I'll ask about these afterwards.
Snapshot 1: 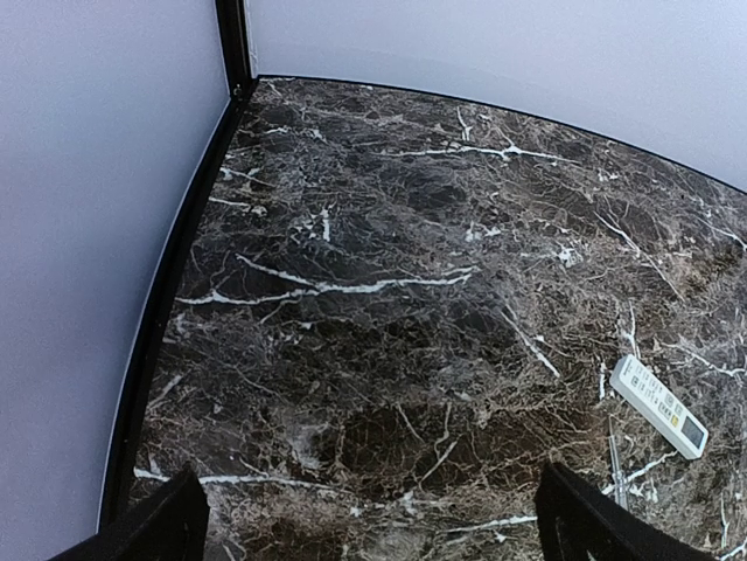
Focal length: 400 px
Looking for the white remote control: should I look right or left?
right

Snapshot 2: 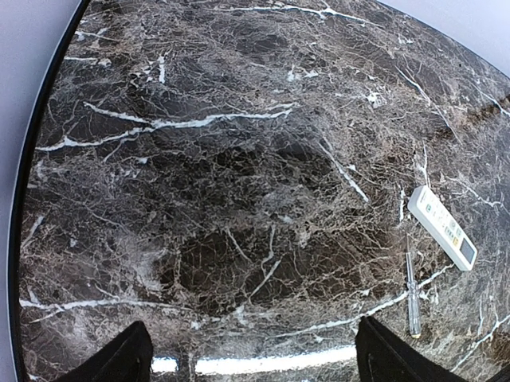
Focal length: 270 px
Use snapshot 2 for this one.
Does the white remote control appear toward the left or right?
right

